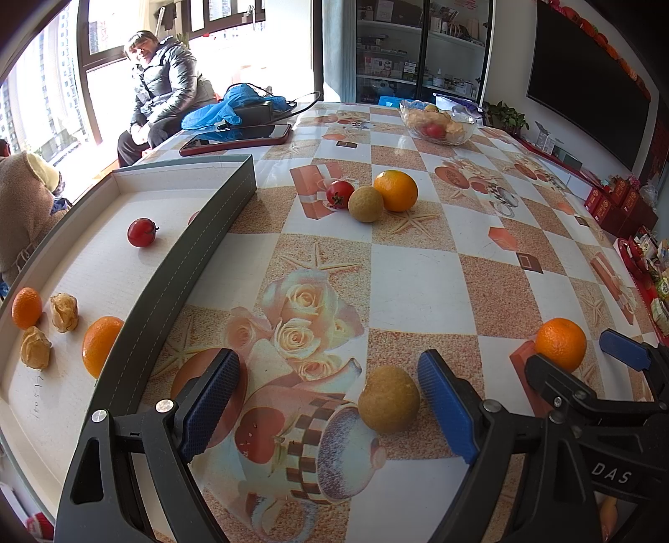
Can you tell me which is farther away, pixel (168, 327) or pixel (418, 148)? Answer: Farther: pixel (418, 148)
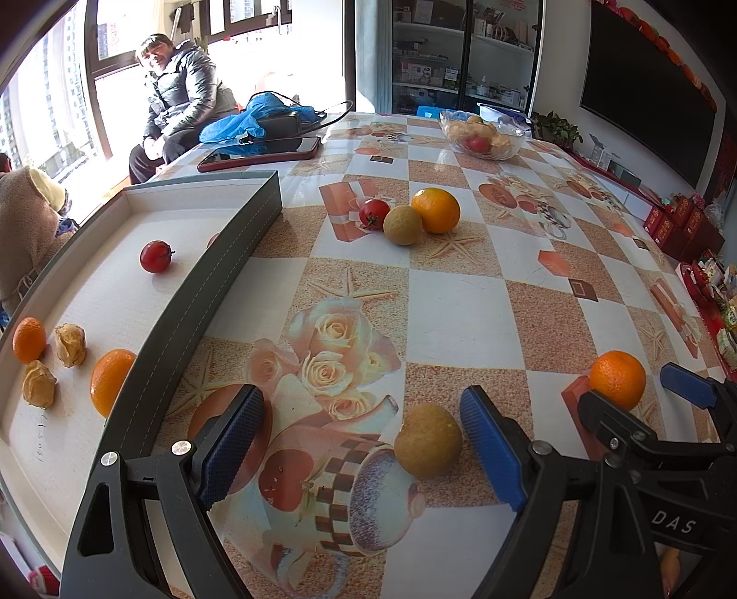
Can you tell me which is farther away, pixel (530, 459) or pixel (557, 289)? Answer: Farther: pixel (557, 289)
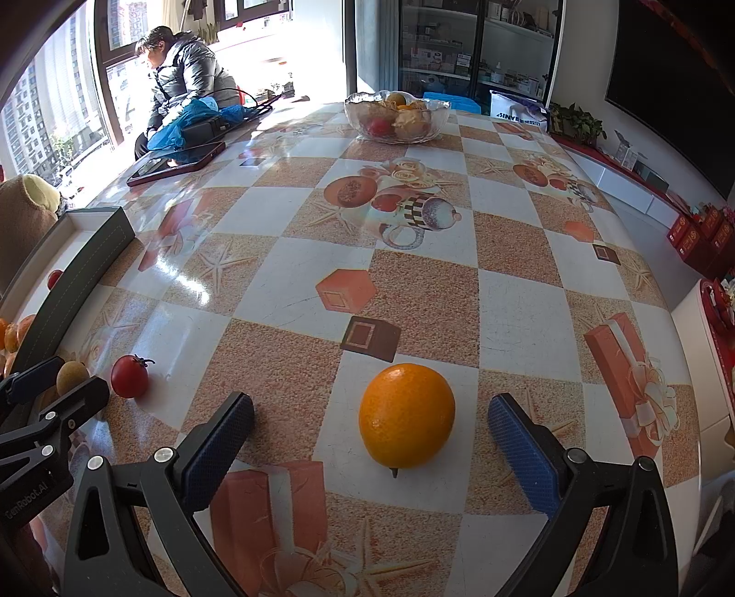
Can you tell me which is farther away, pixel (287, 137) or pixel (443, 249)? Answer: Farther: pixel (287, 137)
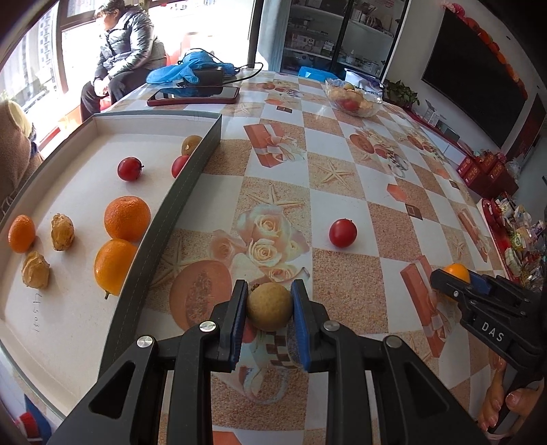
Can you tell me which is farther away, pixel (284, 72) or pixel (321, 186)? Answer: Farther: pixel (284, 72)
